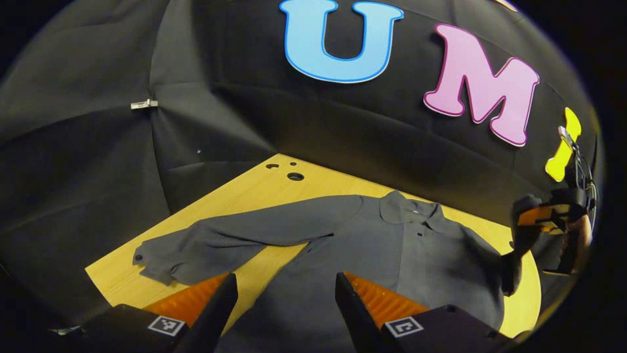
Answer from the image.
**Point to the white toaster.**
I can't answer that: there isn't a white toaster in the photo.

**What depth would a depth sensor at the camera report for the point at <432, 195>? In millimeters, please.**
613 millimeters

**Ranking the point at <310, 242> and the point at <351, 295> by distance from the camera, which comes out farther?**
the point at <310, 242>

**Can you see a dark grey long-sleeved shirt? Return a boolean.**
true

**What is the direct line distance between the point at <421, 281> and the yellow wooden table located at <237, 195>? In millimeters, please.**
502 millimeters

